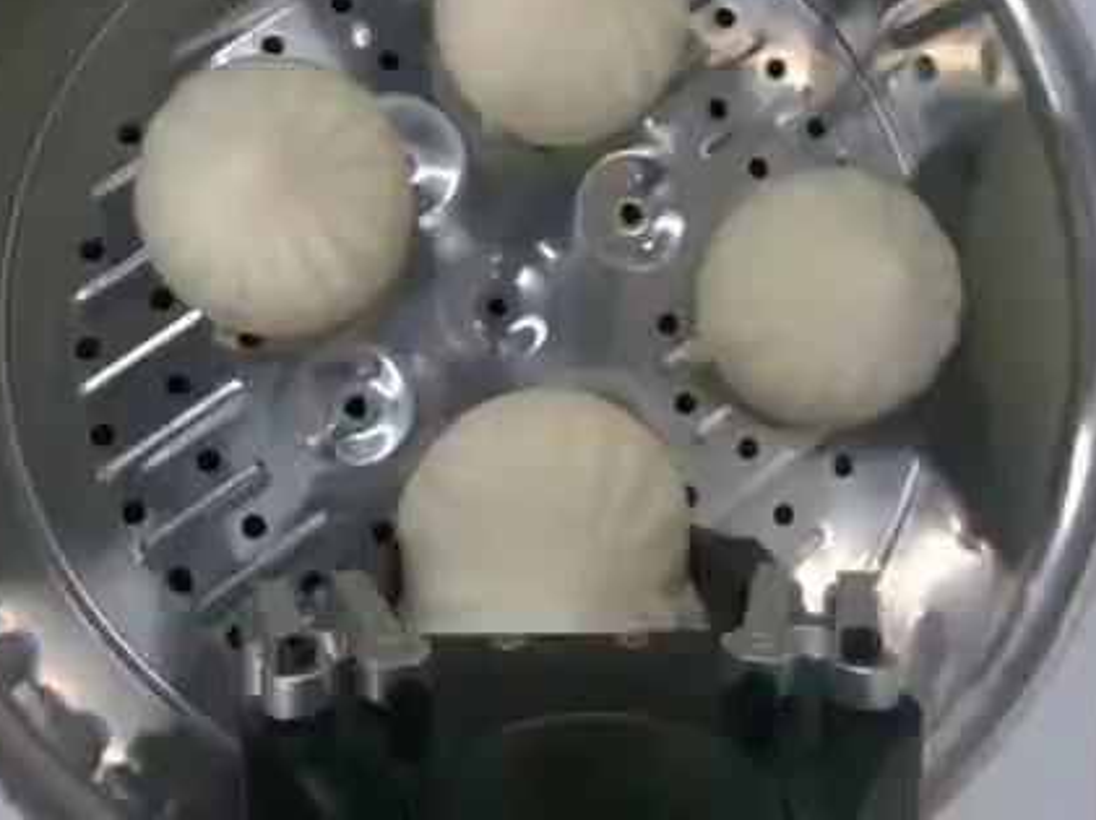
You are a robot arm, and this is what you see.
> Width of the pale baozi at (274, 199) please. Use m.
0.070 metres
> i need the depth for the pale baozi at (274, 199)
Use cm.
20.6 centimetres
